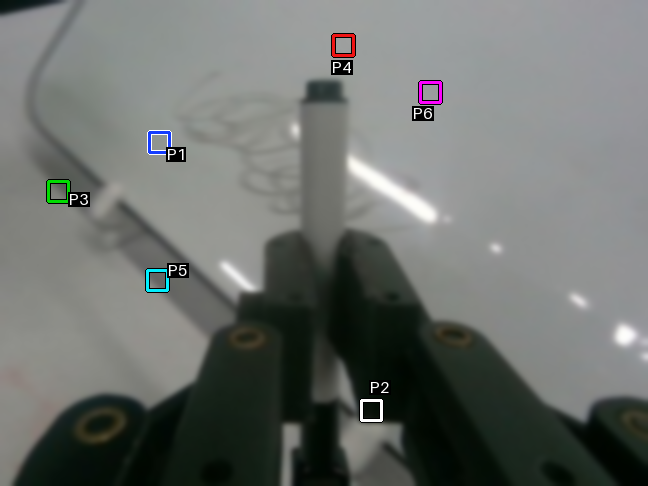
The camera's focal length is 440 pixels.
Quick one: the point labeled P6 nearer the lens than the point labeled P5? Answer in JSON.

{"answer": true}

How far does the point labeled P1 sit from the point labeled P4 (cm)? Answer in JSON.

{"answer_cm": 10.4}

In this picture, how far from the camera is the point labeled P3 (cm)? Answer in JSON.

{"answer_cm": 26.2}

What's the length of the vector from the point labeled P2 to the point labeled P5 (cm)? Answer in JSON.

{"answer_cm": 18.3}

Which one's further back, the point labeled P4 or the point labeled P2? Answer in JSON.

{"answer": "point labeled P4"}

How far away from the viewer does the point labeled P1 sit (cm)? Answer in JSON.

{"answer_cm": 22.2}

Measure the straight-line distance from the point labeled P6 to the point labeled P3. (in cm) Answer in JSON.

{"answer_cm": 22.6}

